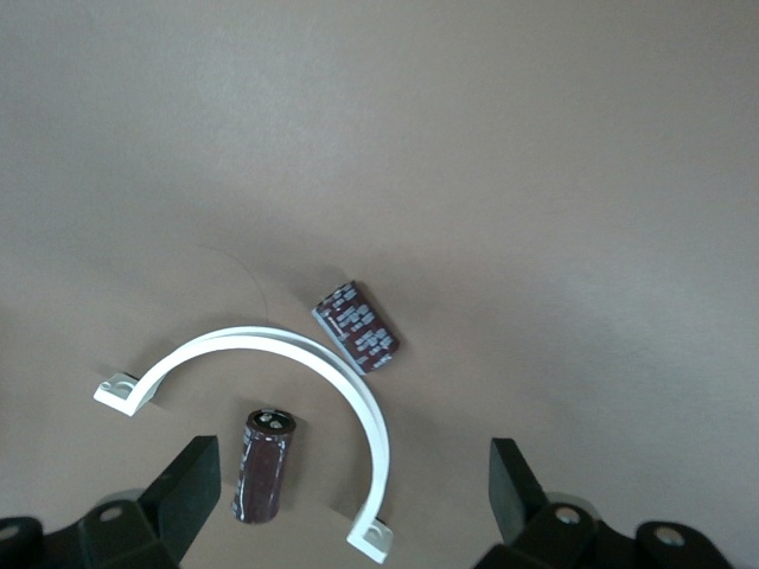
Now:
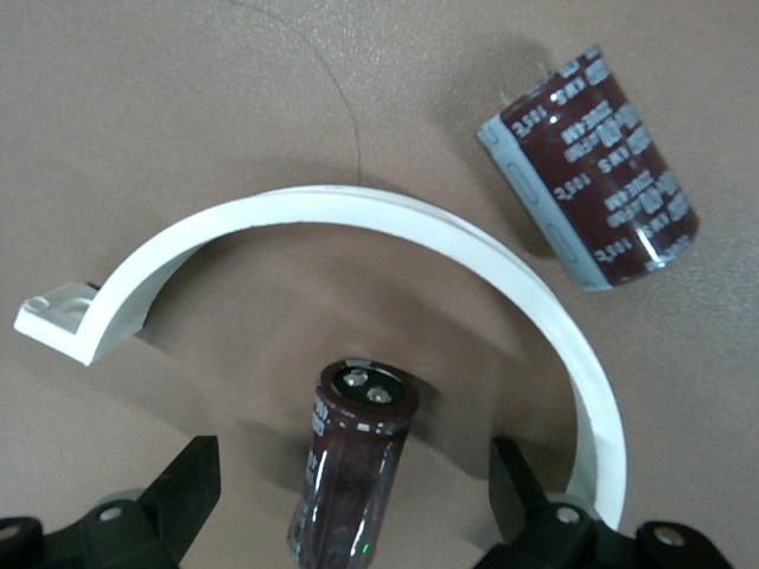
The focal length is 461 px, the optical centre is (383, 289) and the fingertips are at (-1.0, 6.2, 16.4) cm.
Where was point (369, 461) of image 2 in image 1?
[272, 456]
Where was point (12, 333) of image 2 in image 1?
[91, 401]
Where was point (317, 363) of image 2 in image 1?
[247, 411]
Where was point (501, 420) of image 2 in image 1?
[337, 435]
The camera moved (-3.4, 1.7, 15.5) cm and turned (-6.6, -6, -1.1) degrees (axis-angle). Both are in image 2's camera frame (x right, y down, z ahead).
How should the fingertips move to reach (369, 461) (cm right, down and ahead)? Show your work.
Same point in image 1: (272, 456)
Lens distortion: small
Corrected for the turn = (272, 456) rotated by (6.6, 6, 1.1) degrees = (322, 394)
Parallax in y = 394 - 461 = -67 px
Pixels from centre = 394 - 289 = 105 px
Depth = (focal length · move down - pixels from centre · move ahead) / parallax = (461 · 1.7 - 105 · 15.5) / (-67) = (783.7 - 1627.5) / (-67) = -843.8 / (-67) = 12.6 cm
Right of the camera = (x - centre x) · depth / focal length = (369 - 383) · 12.6 / 461 = -0.4 cm
Down from the camera = (y - centre y) · depth / focal length = (461 - 289) · 12.6 / 461 = 4.7 cm
Offset = (right, down, depth) - fingertips = (-0.4, 4.7, 12.6) - (-1.0, 6.2, 16.4) = (0.6, -1.5, -3.8) cm
Between the fingers? no
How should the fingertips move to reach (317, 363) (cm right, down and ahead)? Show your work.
Same point in image 1: (247, 411)
Lens distortion: small
Corrected for the turn = (247, 411) rotated by (6.6, 6, 1.1) degrees = (299, 351)
Parallax in x = 299 - 317 = -18 px
Pixels from centre = 299 - 383 = -84 px
Depth = (focal length · move right - pixels from centre · move ahead) / parallax = (461 · (-3.4) - (-84) · 15.5) / (-18) = (-1567.4 - (-1302)) / (-18) = -265.4 / (-18) = 14.7 cm
Right of the camera = (x - centre x) · depth / focal length = (317 - 383) · 14.7 / 461 = -2.1 cm
Down from the camera = (y - centre y) · depth / focal length = (363 - 289) · 14.7 / 461 = 2.4 cm
Offset = (right, down, depth) - fingertips = (-2.1, 2.4, 14.7) - (-1.0, 6.2, 16.4) = (-1.1, -3.8, -1.7) cm
Between the fingers? no
